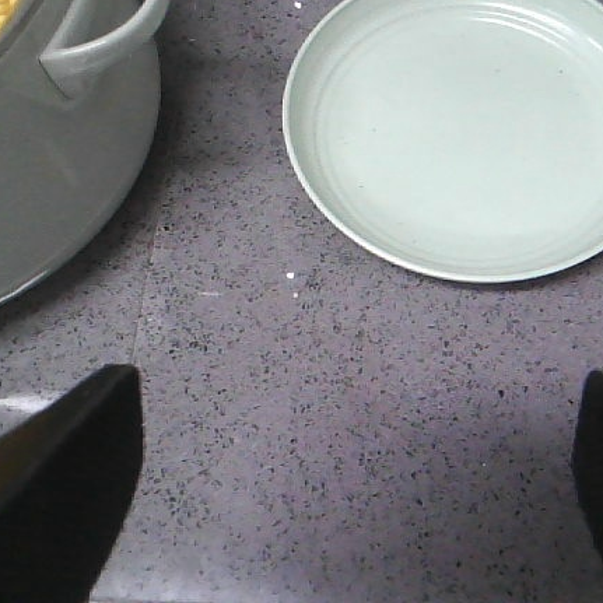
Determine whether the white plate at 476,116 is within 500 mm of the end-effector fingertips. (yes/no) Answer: yes
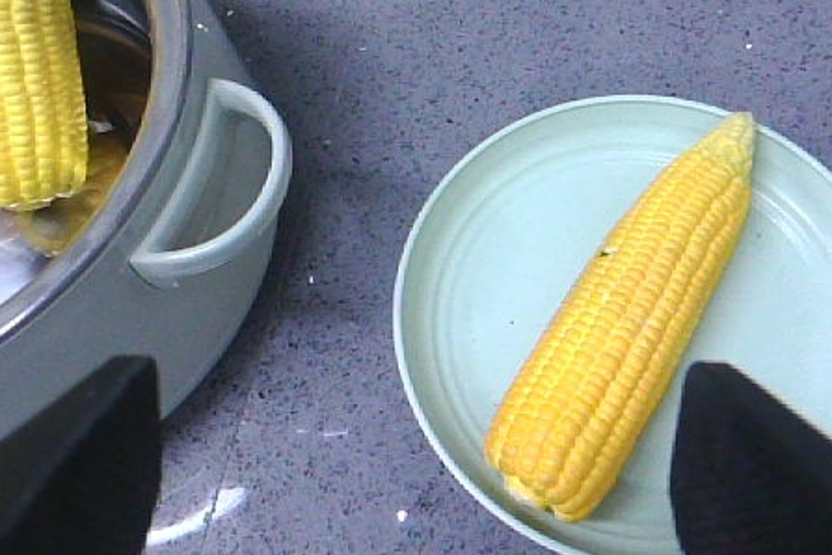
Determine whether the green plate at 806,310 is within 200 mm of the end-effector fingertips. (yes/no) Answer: no
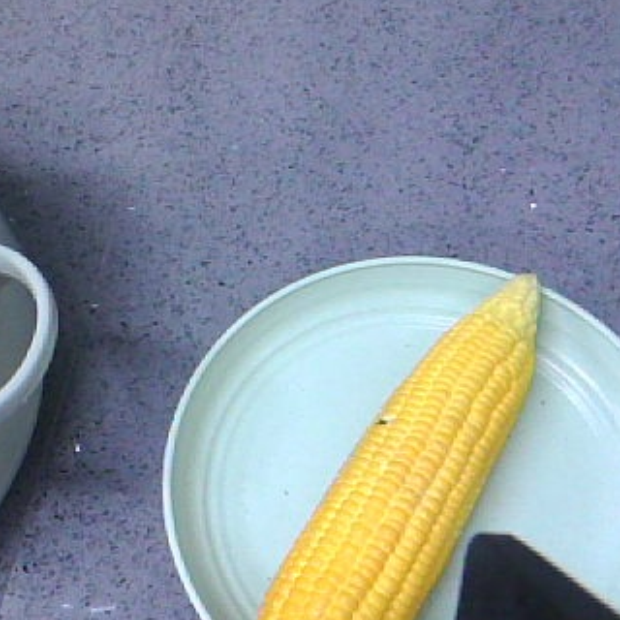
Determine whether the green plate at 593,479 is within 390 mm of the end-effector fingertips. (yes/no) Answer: yes
